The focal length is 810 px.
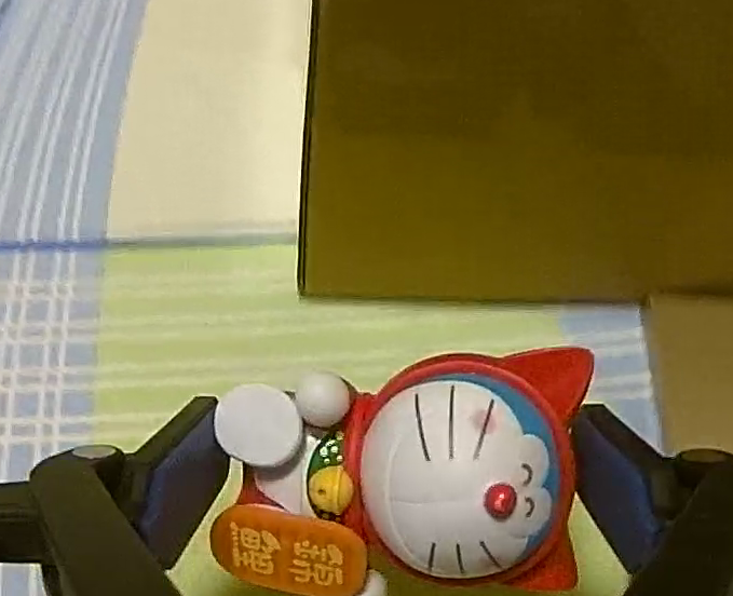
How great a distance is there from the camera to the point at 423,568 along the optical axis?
0.14m

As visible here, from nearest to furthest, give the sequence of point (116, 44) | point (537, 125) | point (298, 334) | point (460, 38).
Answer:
1. point (460, 38)
2. point (537, 125)
3. point (298, 334)
4. point (116, 44)

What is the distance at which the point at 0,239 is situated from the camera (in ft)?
0.85

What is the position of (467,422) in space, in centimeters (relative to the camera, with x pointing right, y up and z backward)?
(1.7, -2.1, -13.6)

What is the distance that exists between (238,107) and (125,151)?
0.165ft

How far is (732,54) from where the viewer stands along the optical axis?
182mm

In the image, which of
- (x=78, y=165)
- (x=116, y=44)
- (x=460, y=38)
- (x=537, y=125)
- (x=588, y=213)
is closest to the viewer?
(x=460, y=38)

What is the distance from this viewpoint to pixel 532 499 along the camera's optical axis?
0.13 meters

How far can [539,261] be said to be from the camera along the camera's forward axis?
246 mm

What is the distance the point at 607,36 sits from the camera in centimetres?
17.9

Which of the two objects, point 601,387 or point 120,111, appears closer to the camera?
point 601,387

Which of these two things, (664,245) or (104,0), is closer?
(664,245)

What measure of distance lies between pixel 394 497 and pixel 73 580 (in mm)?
71

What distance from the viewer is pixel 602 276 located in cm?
25.4

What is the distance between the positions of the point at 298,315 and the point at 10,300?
0.311 ft

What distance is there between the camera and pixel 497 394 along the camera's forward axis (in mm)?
140

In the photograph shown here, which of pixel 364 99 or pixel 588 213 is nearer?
pixel 364 99

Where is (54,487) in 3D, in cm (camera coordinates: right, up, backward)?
(-3.9, -2.4, -9.4)

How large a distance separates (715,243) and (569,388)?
123 millimetres

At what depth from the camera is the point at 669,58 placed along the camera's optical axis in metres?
0.18

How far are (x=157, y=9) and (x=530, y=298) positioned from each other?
0.23 metres

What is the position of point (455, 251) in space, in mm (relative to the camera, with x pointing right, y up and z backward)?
(26, 14, -241)

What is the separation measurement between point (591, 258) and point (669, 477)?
14.6 cm
